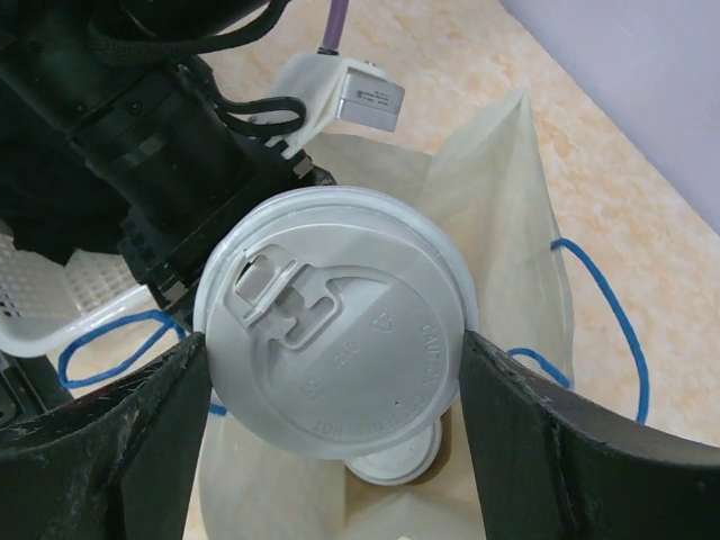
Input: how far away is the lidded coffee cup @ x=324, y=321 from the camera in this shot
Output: About 13.8 centimeters
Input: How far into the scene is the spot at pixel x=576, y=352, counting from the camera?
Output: About 55.0 centimeters
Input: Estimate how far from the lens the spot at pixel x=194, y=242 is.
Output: About 20.7 centimeters
